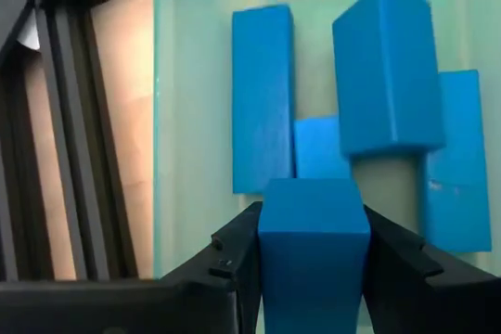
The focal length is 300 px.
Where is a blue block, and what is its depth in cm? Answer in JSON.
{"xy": [313, 221], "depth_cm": 8.3}
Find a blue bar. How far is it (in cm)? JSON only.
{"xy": [321, 161], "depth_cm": 13.2}
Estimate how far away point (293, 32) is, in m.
0.152
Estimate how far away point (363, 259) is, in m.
0.083
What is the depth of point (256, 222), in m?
0.090
